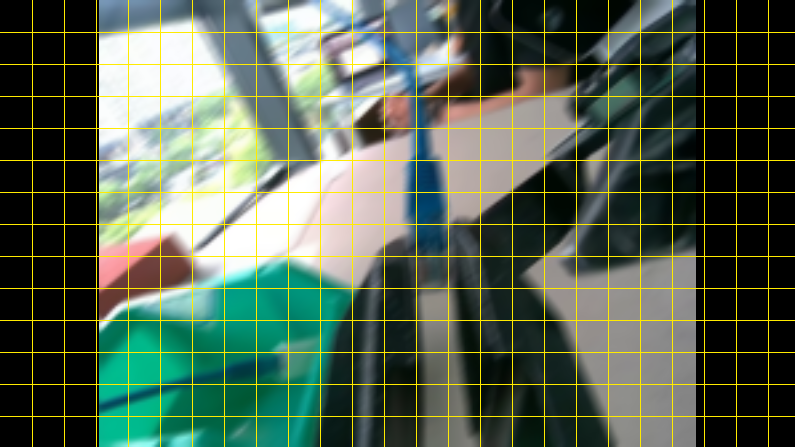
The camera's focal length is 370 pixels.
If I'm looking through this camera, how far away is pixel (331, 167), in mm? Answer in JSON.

{"estimate_mm": 615}

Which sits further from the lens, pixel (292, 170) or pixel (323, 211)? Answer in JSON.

{"estimate": "pixel (292, 170)"}

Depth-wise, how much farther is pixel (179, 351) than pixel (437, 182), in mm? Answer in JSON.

{"estimate_mm": 154}

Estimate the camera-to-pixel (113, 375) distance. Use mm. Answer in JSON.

{"estimate_mm": 245}

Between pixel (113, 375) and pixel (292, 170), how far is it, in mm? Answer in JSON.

{"estimate_mm": 480}

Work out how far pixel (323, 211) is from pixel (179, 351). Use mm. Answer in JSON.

{"estimate_mm": 250}

